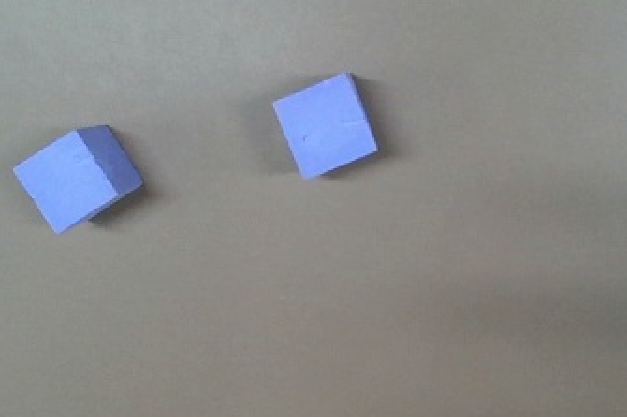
true width of the light blue cube seen at (x=77, y=176): 3.0 inches
